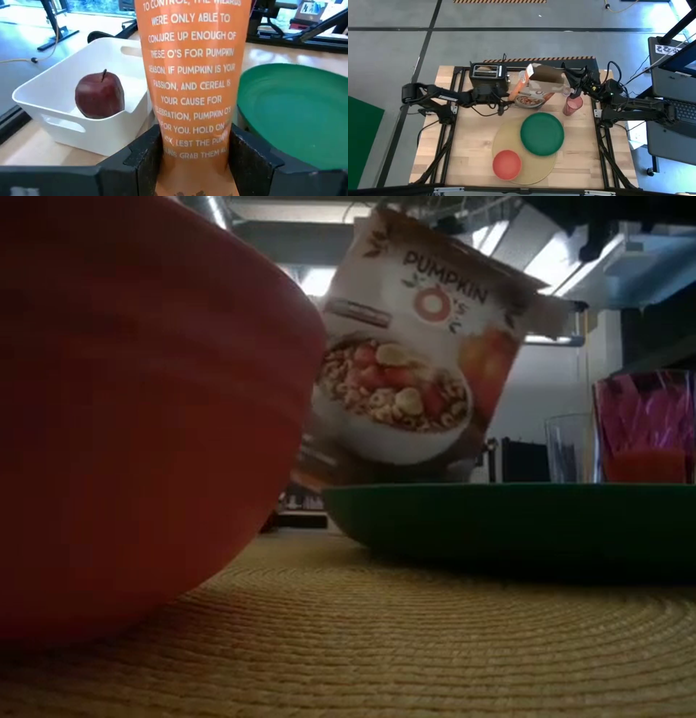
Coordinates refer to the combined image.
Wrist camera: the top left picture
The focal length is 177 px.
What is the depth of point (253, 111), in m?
0.283
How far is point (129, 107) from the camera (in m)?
0.304
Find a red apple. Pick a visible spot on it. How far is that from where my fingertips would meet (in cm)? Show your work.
Where the fingertips would meet: pixel (191, 130), depth ~ 11.0 cm
Red apple: pixel (99, 95), depth ~ 22.1 cm
Forward = object depth - fingertip depth = 22.1 - 11.0 = 11.1 cm
Right of the fingertips ~ -10.6 cm
Down from the fingertips ~ -2.4 cm
Distance = sqrt(forward**2 + right**2 + down**2) = sqrt(11.1**2 + (-10.6)**2 + (-2.4)**2) = 15.5 cm
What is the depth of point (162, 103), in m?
0.080
